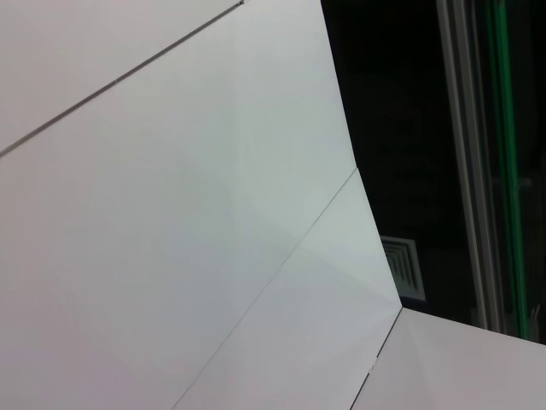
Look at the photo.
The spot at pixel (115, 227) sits 59 cm from the camera.
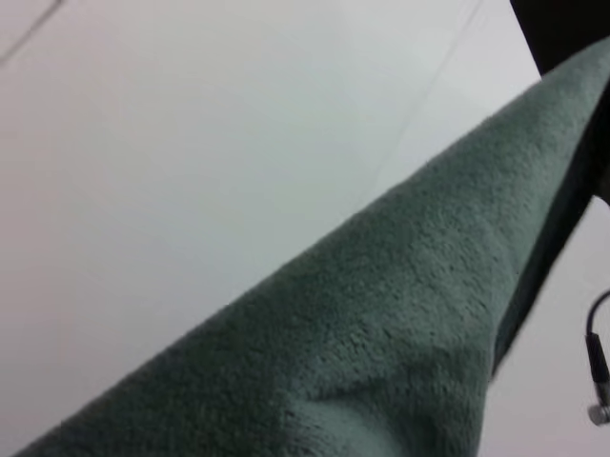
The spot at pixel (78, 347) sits 51 cm from the camera.
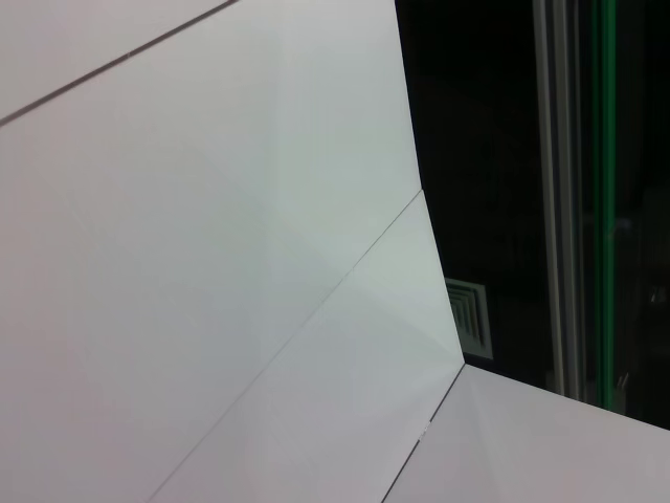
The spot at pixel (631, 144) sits 205 cm from the camera.
